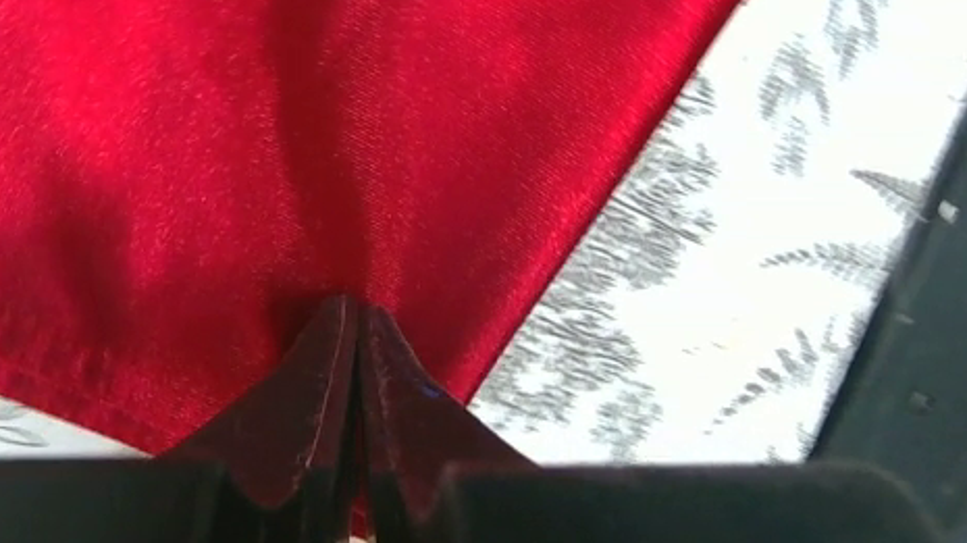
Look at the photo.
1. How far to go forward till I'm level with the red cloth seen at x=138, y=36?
About 20 millimetres.
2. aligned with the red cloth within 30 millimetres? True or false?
False.
